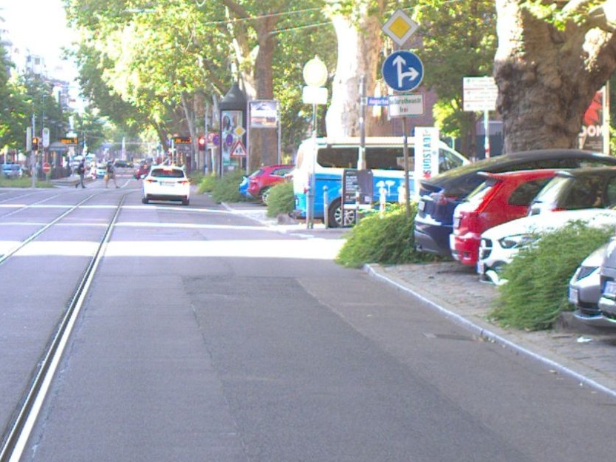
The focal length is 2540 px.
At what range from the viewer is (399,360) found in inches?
807

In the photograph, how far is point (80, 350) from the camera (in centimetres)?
2084

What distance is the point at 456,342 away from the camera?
75.0ft

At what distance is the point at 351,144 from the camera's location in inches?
2264

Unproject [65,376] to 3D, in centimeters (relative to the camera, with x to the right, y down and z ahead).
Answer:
(-176, 105, 1843)

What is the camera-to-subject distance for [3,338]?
71.2 feet

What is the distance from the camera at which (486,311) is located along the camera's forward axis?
26.7m

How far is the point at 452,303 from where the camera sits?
28.4 m

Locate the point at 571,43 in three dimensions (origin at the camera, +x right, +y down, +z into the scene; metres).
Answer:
(3.82, -2.71, 37.10)

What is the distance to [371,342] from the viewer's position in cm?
2256

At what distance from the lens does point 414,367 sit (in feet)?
64.9
